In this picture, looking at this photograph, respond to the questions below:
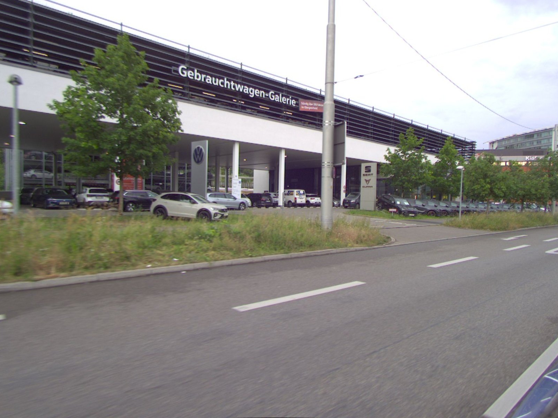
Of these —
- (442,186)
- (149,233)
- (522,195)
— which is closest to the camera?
(149,233)

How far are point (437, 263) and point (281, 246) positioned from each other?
4.39 m

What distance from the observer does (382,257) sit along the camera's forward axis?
10.4m

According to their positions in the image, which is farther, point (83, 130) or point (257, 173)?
point (257, 173)

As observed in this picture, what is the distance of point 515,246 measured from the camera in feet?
45.7

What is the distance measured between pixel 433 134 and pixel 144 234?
61.9 meters

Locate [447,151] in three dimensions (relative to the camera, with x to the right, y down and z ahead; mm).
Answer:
(20655, -6862, 42470)

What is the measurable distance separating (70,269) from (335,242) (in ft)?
26.5

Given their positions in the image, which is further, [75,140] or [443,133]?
[443,133]

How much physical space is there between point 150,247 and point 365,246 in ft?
24.5

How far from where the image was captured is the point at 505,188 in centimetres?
2485

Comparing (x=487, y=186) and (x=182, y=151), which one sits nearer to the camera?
(x=487, y=186)

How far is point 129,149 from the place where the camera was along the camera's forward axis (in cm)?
1596

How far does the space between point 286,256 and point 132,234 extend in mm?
4286

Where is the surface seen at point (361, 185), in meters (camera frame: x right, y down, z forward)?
(8.24, -2.26, 34.64)

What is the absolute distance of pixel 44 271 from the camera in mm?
6693

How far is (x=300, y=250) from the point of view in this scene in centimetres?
1070

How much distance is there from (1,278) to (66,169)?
1233 cm

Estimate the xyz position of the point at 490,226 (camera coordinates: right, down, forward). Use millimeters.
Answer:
(14544, 1137, 23885)

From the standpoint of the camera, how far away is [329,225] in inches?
532

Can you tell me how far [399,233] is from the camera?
57.2 feet

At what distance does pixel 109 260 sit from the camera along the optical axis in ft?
24.8

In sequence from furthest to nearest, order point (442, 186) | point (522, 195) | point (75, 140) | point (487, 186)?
point (442, 186), point (522, 195), point (487, 186), point (75, 140)
